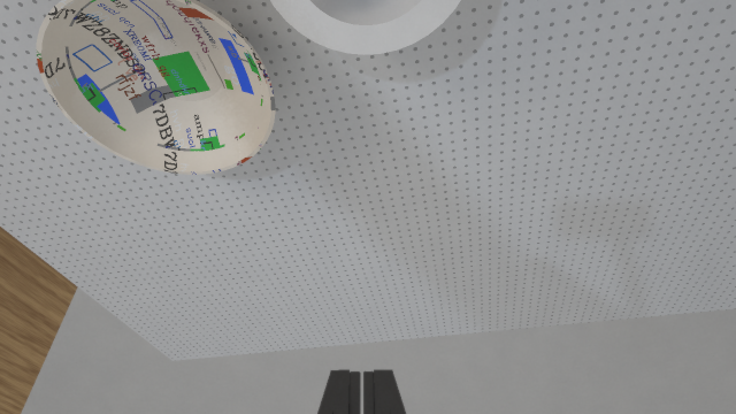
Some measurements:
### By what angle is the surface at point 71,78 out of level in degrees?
51

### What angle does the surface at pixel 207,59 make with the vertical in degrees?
90

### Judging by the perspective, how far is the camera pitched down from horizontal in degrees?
41

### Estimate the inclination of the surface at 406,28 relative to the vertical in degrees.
90

